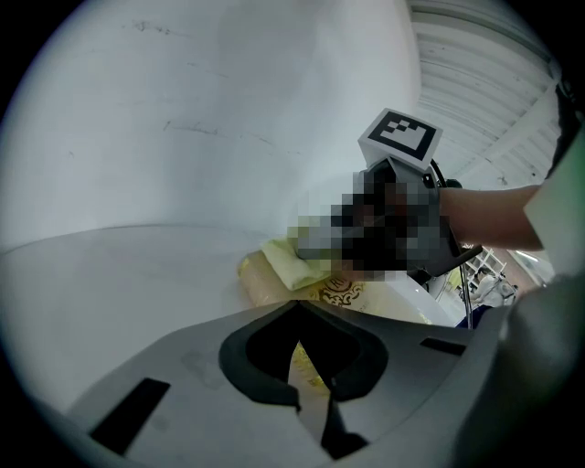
Comparing how far the spot at pixel (334, 113) and the spot at pixel (337, 161) are from the camera, the nearer is the spot at pixel (334, 113).
Of the two, the spot at pixel (197, 176) and the spot at pixel (174, 238), the farther is the spot at pixel (197, 176).
When the spot at pixel (193, 196) and the spot at pixel (370, 150) are compared by camera distance, the farther is the spot at pixel (193, 196).
A straight line from the spot at pixel (334, 113) to the spot at pixel (337, 161) would be 178 mm long.
Looking through the camera, the spot at pixel (284, 166) is about 334 mm away.
